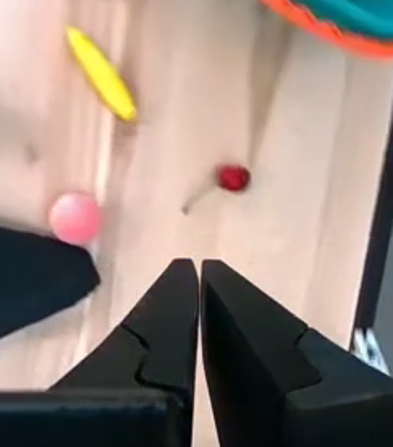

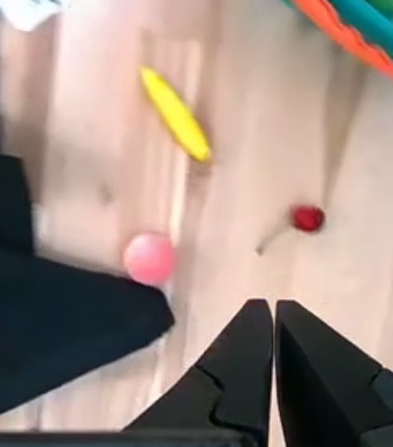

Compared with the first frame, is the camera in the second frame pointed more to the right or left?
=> left
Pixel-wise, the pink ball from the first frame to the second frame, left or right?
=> right
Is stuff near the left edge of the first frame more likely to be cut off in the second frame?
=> no
